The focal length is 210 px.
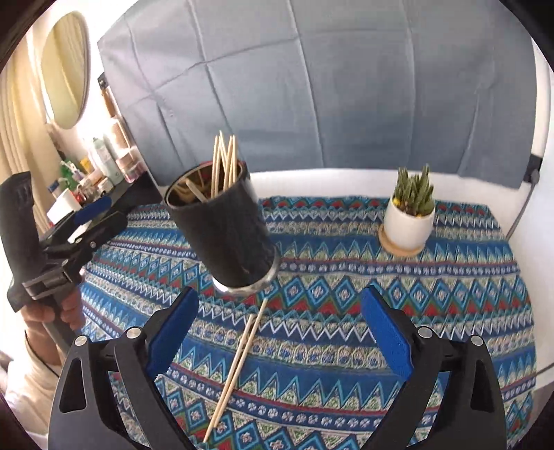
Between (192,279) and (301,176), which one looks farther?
(301,176)

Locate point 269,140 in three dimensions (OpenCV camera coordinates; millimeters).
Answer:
(-14, -204, 456)

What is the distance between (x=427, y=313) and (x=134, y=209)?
79.0 centimetres

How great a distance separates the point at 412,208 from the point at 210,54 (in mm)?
480

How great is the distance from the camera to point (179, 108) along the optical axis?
0.44 m

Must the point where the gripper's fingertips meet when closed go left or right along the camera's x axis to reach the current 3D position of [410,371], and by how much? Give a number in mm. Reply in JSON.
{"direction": "right", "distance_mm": 47}

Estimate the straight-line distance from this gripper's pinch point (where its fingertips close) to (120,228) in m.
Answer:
0.14

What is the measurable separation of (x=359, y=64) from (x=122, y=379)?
0.47m

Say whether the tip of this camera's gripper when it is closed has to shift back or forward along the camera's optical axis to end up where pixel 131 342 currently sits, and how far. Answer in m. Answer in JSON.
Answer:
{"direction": "back", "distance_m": 0.071}

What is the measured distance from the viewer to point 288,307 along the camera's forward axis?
0.888 feet

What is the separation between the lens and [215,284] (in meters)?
0.32

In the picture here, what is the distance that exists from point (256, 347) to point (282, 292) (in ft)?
0.28

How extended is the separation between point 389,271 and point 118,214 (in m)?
0.33

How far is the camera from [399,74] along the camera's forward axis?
0.865ft

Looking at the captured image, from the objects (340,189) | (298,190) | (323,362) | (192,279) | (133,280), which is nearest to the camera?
(323,362)

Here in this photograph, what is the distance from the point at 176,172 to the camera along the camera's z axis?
0.61 m

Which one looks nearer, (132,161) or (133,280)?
(133,280)

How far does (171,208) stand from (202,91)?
357mm

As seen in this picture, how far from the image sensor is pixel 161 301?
0.32 m

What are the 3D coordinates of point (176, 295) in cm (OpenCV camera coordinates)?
(-16.8, 10.9, 31.9)

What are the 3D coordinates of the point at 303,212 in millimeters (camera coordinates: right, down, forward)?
(50, -33, 392)

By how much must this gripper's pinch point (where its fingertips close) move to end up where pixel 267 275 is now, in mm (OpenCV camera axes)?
(-14, 29, 175)

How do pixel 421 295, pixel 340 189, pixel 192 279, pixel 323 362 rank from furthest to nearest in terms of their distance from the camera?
pixel 340 189, pixel 192 279, pixel 421 295, pixel 323 362

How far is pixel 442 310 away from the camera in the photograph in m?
0.20

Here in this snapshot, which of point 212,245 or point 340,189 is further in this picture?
point 340,189

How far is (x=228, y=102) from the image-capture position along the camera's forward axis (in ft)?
1.32

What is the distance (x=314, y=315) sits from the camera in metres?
0.25
